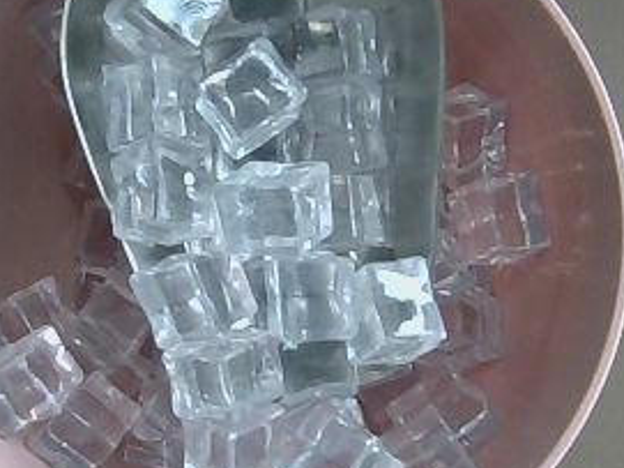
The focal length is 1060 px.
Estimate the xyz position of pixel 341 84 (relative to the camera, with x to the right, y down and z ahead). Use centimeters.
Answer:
(0.8, -4.0, 28.6)

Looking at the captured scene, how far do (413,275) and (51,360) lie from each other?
4.17 inches

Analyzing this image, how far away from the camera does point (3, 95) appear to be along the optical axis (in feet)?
1.029

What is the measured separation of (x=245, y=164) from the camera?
27.8cm

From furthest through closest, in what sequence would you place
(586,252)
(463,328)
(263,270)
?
(463,328)
(586,252)
(263,270)

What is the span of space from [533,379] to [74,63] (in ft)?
0.504

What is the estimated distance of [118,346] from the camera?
12.22 inches

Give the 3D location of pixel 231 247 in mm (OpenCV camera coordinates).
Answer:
(-21, 4, 274)

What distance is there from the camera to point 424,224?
28.5 centimetres

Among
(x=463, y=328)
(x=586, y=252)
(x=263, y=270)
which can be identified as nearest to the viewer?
(x=263, y=270)

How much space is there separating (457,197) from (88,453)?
0.439 ft

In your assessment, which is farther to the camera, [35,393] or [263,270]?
[35,393]

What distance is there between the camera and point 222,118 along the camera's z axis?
0.277 metres

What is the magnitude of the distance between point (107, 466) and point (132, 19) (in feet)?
0.428

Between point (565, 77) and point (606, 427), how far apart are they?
0.138 metres

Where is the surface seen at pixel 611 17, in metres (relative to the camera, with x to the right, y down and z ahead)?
(0.104, -0.076, 0.385)

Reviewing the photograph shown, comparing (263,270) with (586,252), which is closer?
(263,270)

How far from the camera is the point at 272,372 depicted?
0.924ft

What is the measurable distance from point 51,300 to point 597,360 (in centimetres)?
15.8

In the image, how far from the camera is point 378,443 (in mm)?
275

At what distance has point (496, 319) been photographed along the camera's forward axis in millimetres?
328

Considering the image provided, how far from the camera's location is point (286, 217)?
0.270 meters

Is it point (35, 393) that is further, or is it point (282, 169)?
point (35, 393)
